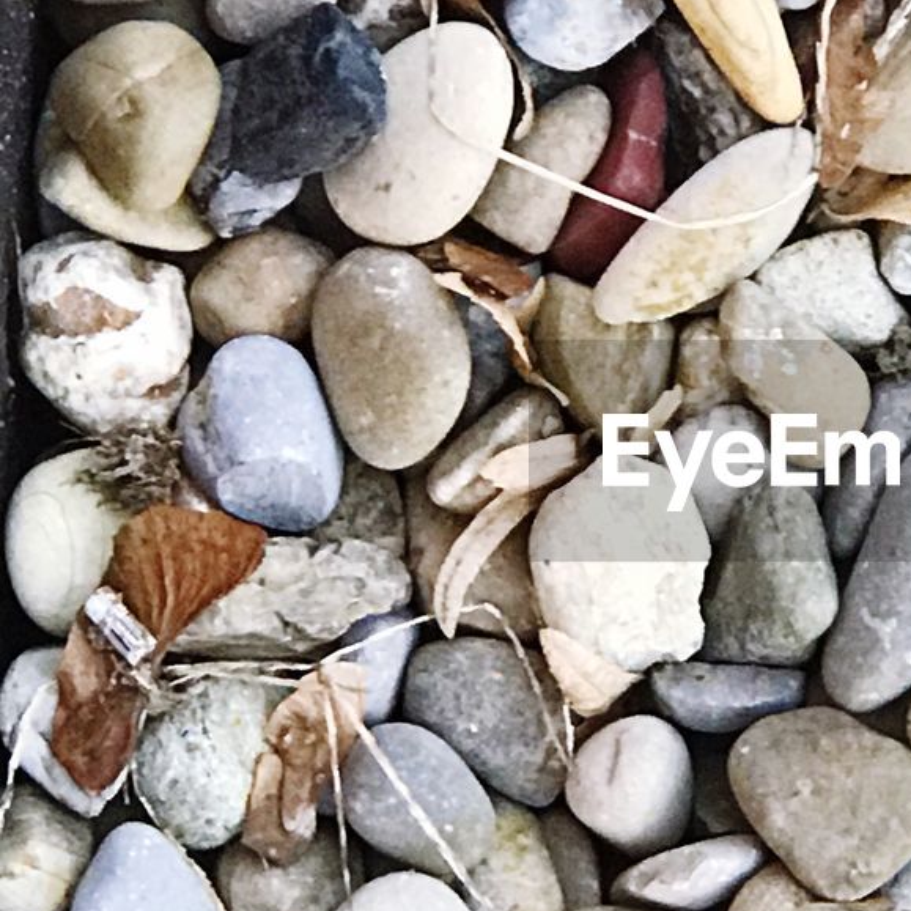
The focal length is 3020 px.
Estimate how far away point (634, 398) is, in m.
0.42
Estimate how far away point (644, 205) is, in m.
0.42
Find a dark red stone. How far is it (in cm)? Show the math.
Position in the image: (619, 173)
Edge pixels: (579, 282), (655, 62)
Size in pixels = sqrt((655 - 579)^2 + (282 - 62)^2) = 233 px
Actual size ≈ 3.2 cm
Distance from the camera = focal length * actual size / size in pixels = 3020 * 3.2 / 233 = 41.5 cm
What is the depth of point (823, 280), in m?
0.42
